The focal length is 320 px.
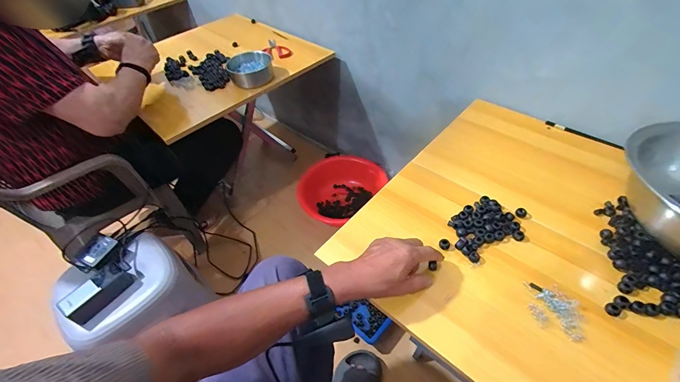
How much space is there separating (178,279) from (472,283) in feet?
2.143

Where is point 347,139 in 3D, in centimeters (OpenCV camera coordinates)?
(3.2, -22.1, 136.0)

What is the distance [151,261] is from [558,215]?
0.885 meters

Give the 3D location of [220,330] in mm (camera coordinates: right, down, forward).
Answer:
(-139, 161, 370)

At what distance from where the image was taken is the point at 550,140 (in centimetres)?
64.5

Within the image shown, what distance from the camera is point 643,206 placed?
0.491 metres

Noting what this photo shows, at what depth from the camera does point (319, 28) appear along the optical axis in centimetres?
104.3

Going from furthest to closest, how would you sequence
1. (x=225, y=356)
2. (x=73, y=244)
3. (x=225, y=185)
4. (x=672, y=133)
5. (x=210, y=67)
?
(x=225, y=185) → (x=210, y=67) → (x=73, y=244) → (x=672, y=133) → (x=225, y=356)

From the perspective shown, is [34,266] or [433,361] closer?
[433,361]

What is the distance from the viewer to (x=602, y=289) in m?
0.459

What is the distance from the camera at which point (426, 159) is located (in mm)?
658

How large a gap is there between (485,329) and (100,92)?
81.9 centimetres

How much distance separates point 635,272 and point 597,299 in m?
0.076

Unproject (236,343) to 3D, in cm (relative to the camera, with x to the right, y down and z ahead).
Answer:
(-12.2, 18.0, 37.8)

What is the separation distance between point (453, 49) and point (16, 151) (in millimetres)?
1008

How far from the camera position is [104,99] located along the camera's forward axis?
66.2 cm

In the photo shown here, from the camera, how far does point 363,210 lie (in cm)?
58.5

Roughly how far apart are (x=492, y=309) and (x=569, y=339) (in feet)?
0.309

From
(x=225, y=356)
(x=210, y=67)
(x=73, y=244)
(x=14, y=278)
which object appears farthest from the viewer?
(x=14, y=278)

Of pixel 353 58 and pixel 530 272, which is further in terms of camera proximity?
pixel 353 58

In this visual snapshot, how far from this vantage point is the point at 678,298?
0.437 metres

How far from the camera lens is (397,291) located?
1.464 ft

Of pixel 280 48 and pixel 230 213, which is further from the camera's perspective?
pixel 230 213
